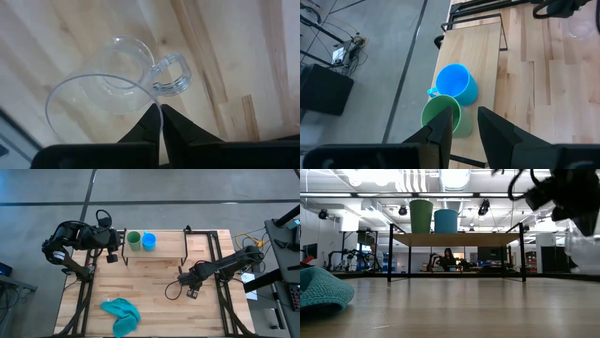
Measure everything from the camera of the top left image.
closest between the point at x=242, y=120 and the point at x=190, y=124 ... the point at x=190, y=124
camera depth of the point at x=284, y=46 ... 17 centimeters
which nearer the point at x=24, y=122 vs the point at x=253, y=83 ... the point at x=253, y=83
